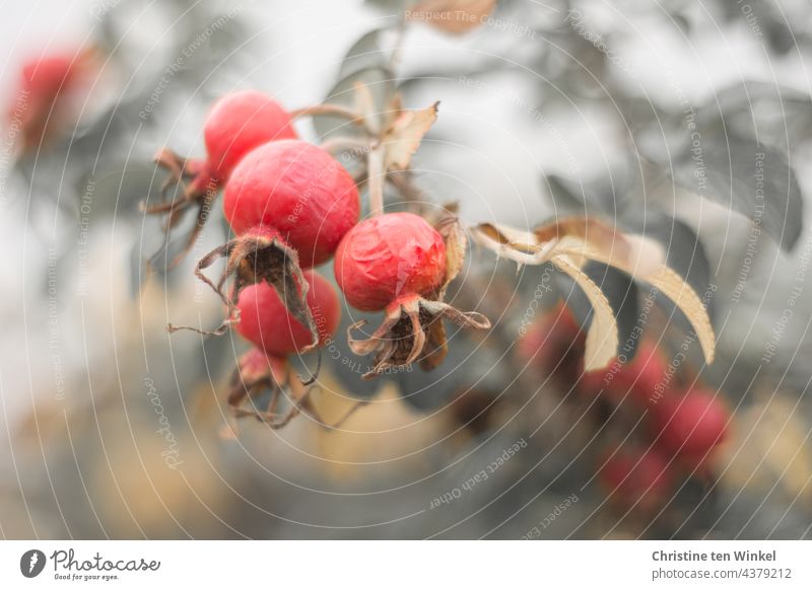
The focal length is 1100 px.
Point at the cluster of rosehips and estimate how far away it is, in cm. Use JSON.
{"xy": [301, 237], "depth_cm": 17.6}
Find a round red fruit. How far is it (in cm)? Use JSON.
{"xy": [293, 198], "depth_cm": 17.3}
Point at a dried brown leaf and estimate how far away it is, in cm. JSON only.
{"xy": [600, 317], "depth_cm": 19.6}
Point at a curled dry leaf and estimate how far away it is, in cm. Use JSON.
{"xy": [604, 250], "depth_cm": 20.2}
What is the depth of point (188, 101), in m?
0.234
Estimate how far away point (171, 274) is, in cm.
23.1
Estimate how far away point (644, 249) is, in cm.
20.7
